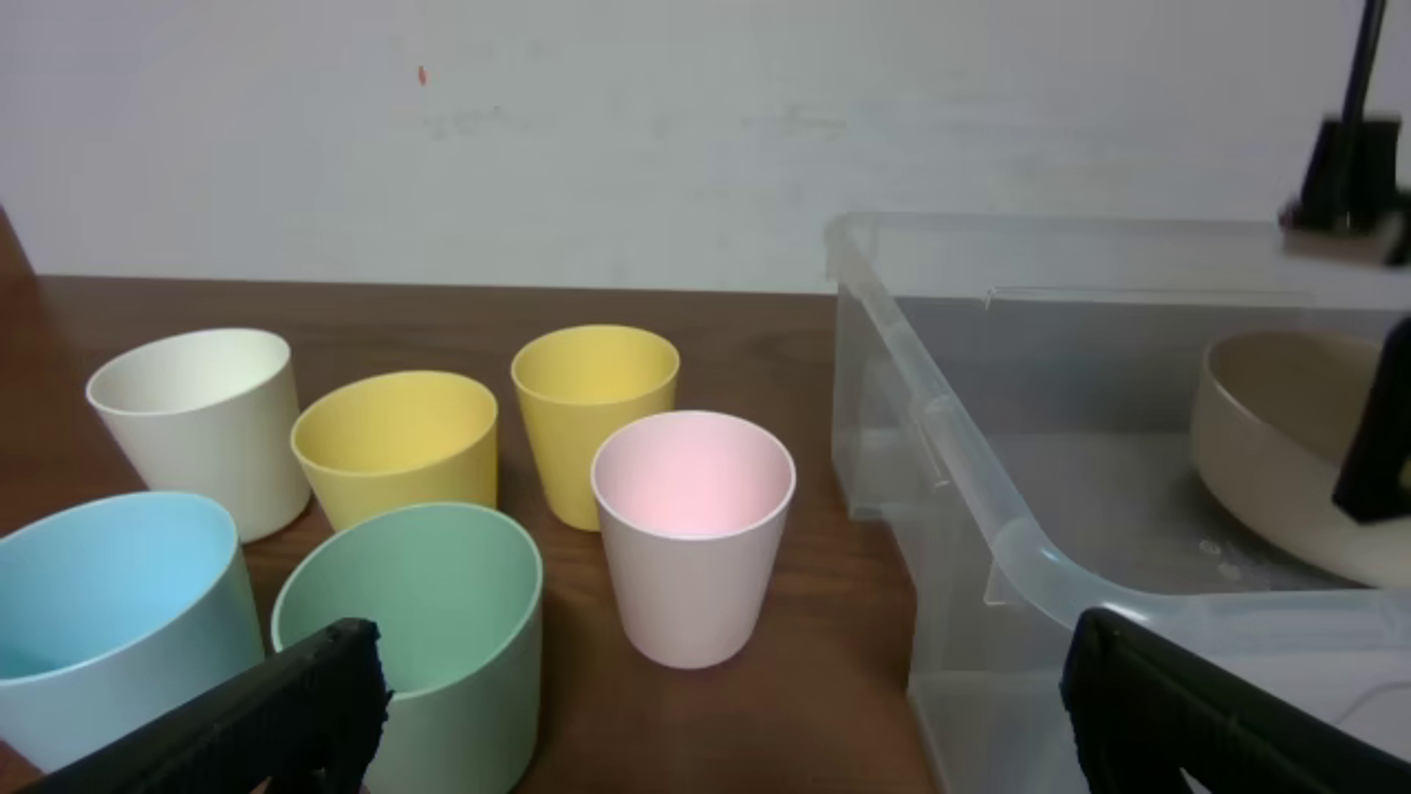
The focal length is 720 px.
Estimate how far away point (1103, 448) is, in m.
0.417
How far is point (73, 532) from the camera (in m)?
0.236
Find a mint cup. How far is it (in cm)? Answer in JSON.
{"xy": [433, 572], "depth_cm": 25.3}
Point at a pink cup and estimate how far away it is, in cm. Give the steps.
Location: (693, 466)
Opposite edges: (644, 654), (711, 412)
Size in the image = √((711 - 644)² + (654 - 412)²) = 251 px
Real size ≈ 10.0 cm
Distance = focal length × real size / size in the image = 720 × 10.0 / 251 = 28.7 cm
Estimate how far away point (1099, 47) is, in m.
0.501
